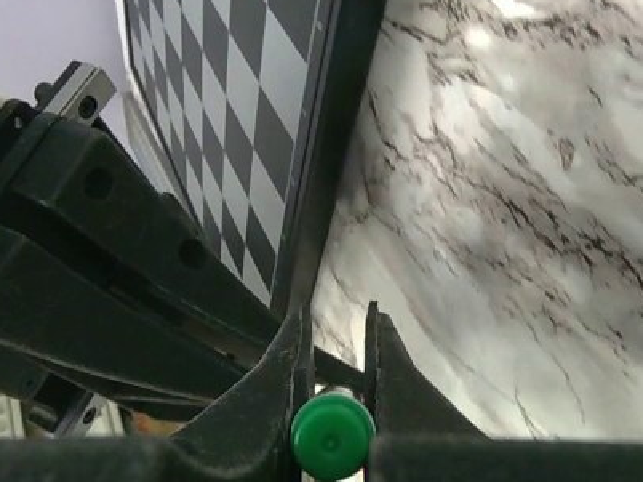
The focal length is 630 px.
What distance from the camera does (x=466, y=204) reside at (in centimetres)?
18.2

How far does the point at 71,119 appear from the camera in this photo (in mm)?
159

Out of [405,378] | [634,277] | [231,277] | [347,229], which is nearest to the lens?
[405,378]

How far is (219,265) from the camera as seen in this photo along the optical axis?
17.5 centimetres

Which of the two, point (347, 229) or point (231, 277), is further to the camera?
point (347, 229)

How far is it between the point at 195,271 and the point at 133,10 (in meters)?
0.36

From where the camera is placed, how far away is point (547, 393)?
0.17 m

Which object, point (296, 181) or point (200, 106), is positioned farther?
point (200, 106)

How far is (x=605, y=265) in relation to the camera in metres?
0.14

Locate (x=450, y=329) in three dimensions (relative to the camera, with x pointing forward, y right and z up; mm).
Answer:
(208, 43, -30)

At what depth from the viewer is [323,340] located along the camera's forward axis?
1.072 ft

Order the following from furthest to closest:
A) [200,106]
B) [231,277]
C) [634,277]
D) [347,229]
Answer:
1. [200,106]
2. [347,229]
3. [231,277]
4. [634,277]

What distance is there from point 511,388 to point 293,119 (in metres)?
0.12

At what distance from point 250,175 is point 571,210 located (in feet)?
0.60

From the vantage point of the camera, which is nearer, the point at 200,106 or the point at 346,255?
the point at 346,255

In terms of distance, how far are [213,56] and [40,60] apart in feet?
1.60

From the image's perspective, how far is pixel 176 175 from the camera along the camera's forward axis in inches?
18.24

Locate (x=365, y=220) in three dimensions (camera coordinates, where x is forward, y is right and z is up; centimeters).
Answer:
(24.7, 1.8, 0.8)

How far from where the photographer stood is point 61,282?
0.474 feet

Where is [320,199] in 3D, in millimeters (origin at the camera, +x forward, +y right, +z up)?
(257, 0, 17)

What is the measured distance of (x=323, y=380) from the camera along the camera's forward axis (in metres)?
0.18

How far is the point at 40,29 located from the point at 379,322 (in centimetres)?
67.5

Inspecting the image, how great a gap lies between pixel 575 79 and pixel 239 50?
169mm
